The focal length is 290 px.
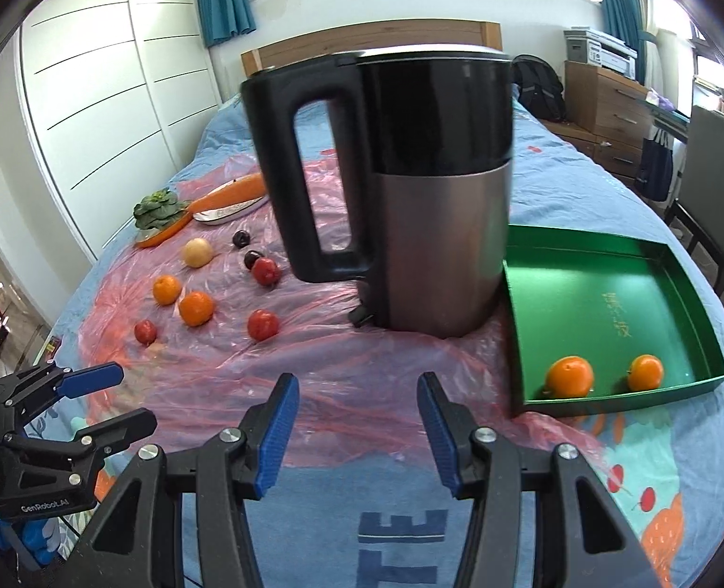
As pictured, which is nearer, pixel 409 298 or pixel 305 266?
pixel 305 266

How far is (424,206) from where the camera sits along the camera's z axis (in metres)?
0.176

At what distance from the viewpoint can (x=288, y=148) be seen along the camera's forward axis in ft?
0.448

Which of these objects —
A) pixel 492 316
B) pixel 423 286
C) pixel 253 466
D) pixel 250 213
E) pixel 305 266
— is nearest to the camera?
pixel 253 466

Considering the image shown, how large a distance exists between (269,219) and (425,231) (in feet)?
1.060

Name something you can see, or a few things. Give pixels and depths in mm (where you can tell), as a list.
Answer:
- tall steel-and-black kettle (427, 222): 184 mm
- shallow green tray (615, 400)

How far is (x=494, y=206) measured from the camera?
0.180 metres

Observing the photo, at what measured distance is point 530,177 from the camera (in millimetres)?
456

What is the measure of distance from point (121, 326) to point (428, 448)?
444 millimetres

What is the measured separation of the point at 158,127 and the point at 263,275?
1435 mm

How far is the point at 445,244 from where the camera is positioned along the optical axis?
0.194m

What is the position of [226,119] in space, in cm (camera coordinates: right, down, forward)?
(-62.9, -82.3, 107.7)

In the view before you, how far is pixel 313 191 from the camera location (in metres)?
0.491

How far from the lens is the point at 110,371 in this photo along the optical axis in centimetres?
14.9

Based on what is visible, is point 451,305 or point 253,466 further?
point 451,305

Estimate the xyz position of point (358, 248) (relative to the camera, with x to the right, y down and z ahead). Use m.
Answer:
(-0.003, -0.035, 0.220)

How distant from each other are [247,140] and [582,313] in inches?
49.20

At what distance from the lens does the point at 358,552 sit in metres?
0.138
